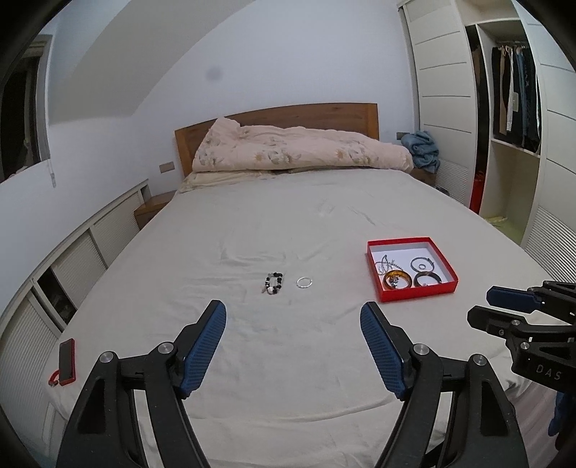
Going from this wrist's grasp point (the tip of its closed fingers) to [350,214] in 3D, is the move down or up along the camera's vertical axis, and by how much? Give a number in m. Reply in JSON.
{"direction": "up", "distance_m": 0.159}

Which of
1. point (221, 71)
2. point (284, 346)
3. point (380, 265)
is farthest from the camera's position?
point (221, 71)

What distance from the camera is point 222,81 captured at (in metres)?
1.474

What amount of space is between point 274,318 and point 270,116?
5.699 feet

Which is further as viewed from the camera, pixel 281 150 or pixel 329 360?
pixel 281 150

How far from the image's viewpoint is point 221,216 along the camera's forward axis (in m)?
0.994

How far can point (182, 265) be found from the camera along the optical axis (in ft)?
2.207

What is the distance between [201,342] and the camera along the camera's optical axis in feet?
0.272

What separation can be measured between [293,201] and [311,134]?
88.1 cm

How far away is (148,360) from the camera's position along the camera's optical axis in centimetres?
6.3

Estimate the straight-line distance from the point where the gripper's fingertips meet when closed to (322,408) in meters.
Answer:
0.273

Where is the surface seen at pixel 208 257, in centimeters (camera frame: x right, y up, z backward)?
(-27.7, -4.2, -69.8)

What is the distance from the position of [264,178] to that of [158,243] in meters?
0.883

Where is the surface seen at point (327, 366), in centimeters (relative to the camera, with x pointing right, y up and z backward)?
(6.2, -21.5, -34.6)

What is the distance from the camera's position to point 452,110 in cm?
119.5

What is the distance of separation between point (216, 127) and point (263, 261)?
1450 mm

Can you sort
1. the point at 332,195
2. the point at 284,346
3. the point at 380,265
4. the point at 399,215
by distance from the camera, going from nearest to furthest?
1. the point at 284,346
2. the point at 380,265
3. the point at 399,215
4. the point at 332,195

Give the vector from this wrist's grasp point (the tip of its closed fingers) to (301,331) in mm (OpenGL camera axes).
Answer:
(19, -139, -293)

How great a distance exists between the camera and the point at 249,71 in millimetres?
1454

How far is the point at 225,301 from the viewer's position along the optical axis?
517 millimetres

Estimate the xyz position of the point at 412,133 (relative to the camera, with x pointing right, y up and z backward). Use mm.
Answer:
(1212, 1134, -1799)

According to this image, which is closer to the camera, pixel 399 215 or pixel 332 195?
pixel 399 215

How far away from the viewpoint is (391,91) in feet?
5.164

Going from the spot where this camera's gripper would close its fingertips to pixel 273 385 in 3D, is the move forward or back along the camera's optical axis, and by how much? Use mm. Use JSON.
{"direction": "forward", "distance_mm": 194}

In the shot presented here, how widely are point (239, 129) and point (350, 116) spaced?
973 mm

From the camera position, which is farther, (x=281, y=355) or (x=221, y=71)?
(x=221, y=71)

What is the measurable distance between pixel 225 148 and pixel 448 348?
5.621ft
